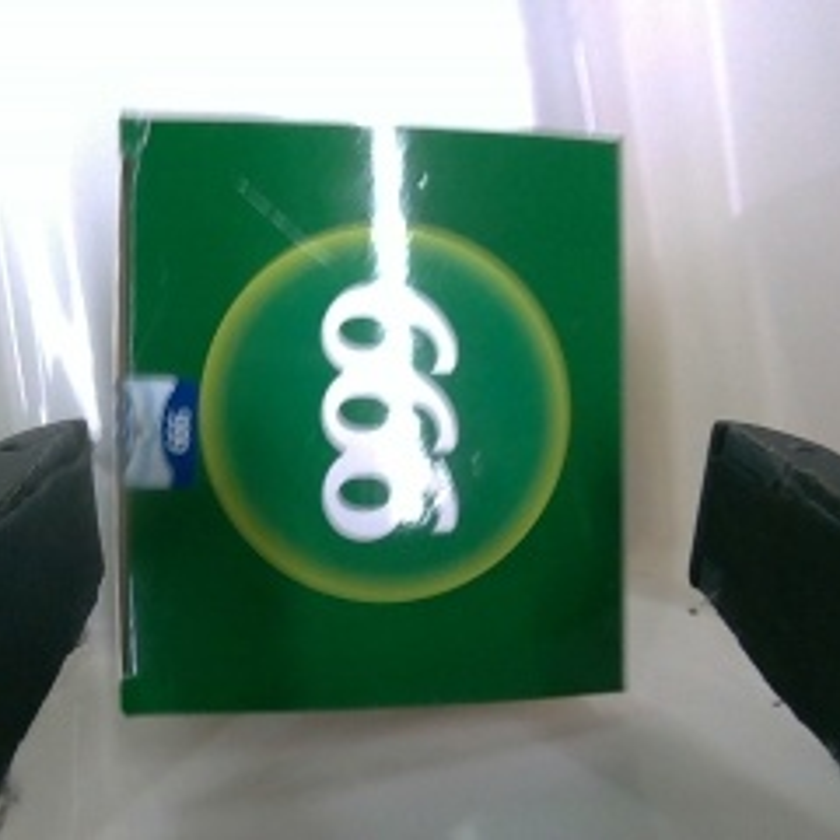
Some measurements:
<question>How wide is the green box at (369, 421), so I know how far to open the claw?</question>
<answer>Something like 2.9 in.</answer>
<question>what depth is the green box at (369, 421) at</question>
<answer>It's roughly 4.4 in from the lens.</answer>
